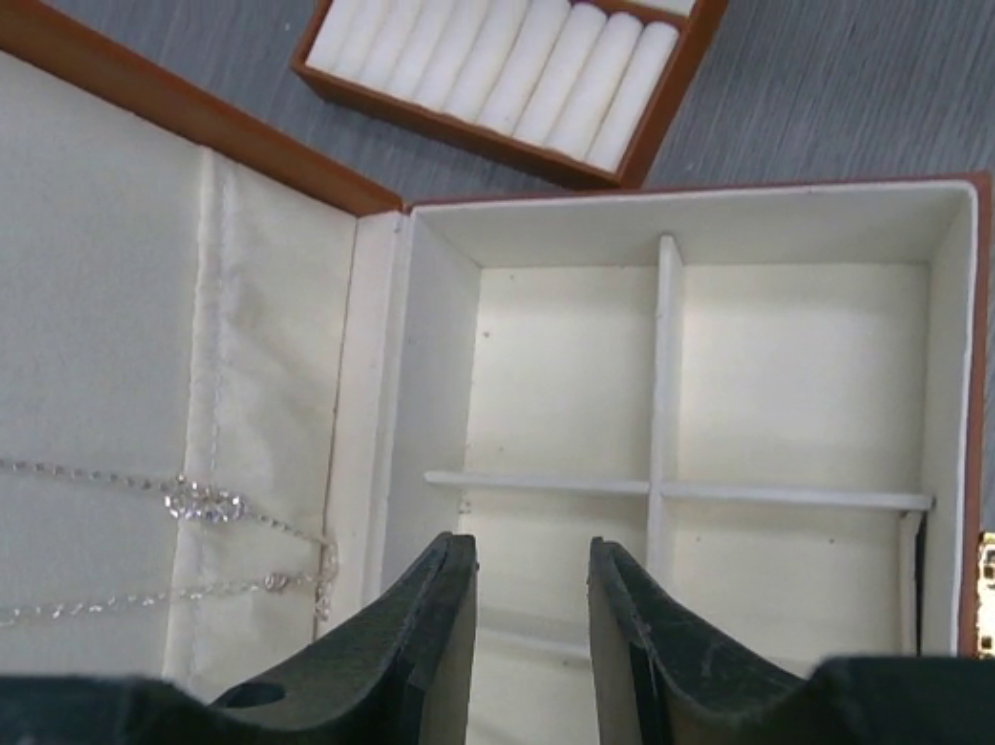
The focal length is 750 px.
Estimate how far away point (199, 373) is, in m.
0.206
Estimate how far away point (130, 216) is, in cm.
19.0
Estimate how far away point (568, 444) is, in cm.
27.9
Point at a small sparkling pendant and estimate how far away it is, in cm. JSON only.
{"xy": [190, 501], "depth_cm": 20.3}
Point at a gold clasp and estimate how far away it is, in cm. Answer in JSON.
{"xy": [988, 545], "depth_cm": 19.1}
